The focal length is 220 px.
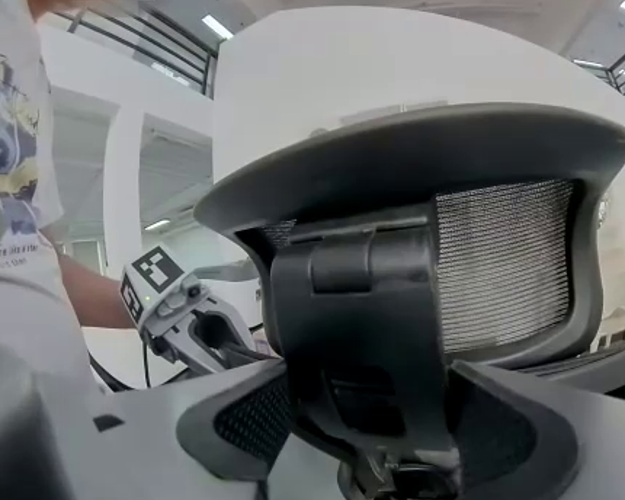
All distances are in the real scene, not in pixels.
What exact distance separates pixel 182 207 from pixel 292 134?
13.957ft

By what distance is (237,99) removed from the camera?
1964 millimetres

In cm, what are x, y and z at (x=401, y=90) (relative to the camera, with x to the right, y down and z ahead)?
(52.0, -105.4, 117.2)

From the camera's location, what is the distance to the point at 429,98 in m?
1.082

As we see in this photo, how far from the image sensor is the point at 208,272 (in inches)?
55.04

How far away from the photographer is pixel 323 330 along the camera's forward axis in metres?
0.089

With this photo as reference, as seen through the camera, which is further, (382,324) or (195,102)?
(195,102)

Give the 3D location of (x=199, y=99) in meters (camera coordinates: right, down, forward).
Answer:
(-1.224, -1.503, 2.008)

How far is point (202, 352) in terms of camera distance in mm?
260

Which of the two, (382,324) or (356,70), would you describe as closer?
(382,324)

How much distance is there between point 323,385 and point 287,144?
1860 mm

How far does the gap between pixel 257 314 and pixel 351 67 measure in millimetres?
1901

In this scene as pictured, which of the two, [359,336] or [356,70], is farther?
[356,70]

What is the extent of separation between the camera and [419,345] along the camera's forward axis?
6.9 cm

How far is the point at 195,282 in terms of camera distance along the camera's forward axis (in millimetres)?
300

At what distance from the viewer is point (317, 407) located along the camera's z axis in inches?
3.79

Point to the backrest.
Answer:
(505, 256)

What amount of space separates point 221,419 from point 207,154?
3126mm
